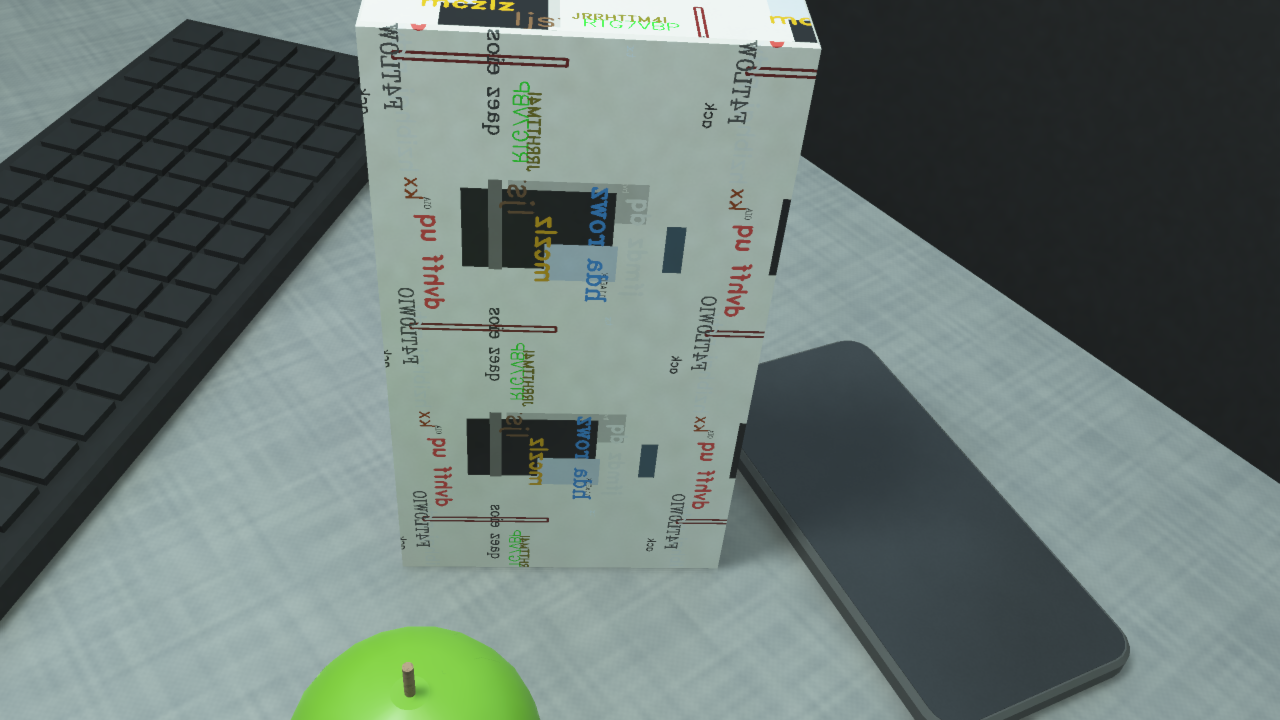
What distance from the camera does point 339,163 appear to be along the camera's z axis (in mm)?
487

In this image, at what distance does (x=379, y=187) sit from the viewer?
0.265 m

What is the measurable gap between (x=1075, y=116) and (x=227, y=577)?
634mm

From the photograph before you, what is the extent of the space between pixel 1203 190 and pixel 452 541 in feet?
1.881

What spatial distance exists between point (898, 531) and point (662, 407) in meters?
0.102

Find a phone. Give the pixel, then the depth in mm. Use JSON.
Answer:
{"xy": [918, 544], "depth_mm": 370}

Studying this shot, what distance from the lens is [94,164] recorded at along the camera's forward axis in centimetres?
46.8

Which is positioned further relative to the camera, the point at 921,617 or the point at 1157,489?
the point at 1157,489

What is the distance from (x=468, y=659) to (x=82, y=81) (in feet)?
1.301

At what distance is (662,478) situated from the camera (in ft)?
1.104

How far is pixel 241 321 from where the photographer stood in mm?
423

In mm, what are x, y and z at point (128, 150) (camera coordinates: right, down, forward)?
(-205, -84, 477)

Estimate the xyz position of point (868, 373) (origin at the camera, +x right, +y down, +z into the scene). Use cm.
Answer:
(8.2, 0.5, 42.7)

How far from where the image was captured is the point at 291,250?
0.448 meters

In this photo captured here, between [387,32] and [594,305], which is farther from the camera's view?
[594,305]

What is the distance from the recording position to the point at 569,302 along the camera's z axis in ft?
0.955

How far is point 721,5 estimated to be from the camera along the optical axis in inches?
10.13

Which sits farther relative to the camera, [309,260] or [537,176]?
[309,260]
